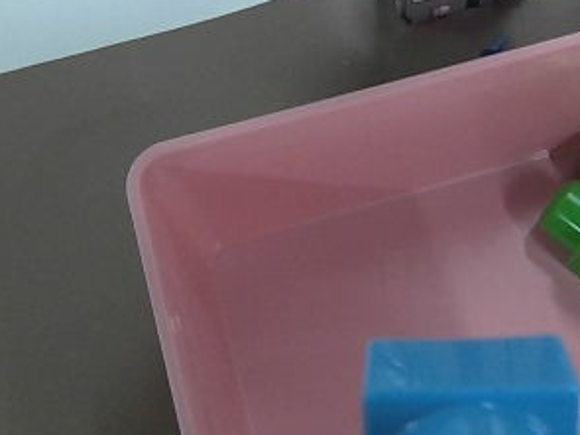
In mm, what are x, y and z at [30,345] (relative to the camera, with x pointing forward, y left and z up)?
(399, 107, -53)

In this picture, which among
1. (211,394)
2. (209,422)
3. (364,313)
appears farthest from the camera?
(364,313)

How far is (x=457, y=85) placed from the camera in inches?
12.47

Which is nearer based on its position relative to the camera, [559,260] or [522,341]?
[522,341]

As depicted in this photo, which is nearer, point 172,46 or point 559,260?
point 559,260

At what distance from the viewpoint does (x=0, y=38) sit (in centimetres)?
56.2

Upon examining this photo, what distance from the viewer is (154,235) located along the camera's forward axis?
0.31 metres

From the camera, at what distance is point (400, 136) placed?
1.130ft

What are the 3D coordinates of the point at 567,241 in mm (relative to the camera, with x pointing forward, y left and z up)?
(376, -117, -10)

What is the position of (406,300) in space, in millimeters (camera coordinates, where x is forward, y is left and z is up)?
(391, -50, -36)

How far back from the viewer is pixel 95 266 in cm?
40.7

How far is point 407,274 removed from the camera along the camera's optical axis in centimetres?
39.5

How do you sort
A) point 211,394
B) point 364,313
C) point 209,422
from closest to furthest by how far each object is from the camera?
point 209,422, point 211,394, point 364,313

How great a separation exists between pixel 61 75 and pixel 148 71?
3.9cm

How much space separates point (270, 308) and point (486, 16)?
0.17 m

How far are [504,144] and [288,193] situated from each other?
0.10m

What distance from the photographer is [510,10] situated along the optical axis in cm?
42.4

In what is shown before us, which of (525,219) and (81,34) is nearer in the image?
(525,219)

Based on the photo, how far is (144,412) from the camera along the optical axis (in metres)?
0.39

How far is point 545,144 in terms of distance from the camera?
39.6cm

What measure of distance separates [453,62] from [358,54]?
44 mm

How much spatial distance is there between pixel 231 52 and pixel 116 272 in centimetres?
11.3

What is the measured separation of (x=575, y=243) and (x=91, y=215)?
209 millimetres
